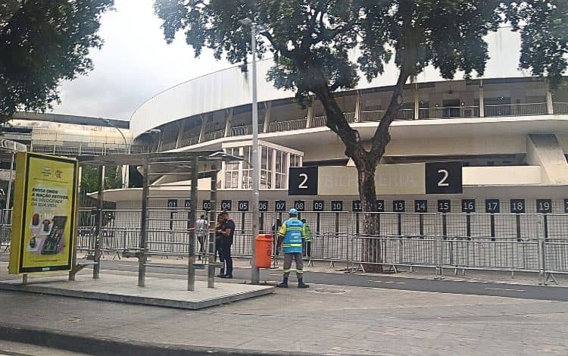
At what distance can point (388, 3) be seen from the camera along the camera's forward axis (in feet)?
52.4

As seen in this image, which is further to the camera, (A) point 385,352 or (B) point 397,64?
(B) point 397,64

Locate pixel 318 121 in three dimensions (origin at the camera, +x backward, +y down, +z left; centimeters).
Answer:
(-3900, -398, -243)

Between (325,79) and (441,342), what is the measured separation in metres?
12.5

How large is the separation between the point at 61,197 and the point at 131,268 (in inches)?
259

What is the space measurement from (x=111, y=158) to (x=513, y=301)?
933 centimetres

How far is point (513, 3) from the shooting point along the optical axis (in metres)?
16.4

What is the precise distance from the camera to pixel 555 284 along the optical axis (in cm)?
1581

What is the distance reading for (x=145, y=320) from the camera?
8.88 meters

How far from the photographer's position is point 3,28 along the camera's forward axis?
568 inches

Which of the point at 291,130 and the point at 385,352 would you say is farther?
the point at 291,130

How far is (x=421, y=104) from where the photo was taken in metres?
37.1

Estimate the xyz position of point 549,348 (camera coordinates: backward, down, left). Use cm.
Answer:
(-723, 223, -347)

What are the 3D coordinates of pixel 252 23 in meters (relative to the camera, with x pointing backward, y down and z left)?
(-15.00, -4.18, 0.85)

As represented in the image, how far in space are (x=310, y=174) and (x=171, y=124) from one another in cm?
3219

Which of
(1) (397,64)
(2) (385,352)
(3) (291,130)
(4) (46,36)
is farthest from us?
(3) (291,130)

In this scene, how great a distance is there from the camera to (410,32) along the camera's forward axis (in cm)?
1684

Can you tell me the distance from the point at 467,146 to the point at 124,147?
4115cm

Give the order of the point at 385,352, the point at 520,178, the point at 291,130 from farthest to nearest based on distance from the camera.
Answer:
the point at 291,130 > the point at 520,178 > the point at 385,352

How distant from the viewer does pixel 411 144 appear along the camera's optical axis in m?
38.4

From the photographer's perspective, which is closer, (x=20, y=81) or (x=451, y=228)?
(x=20, y=81)

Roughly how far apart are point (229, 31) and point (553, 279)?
12.7m

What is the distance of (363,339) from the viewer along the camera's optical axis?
759 cm
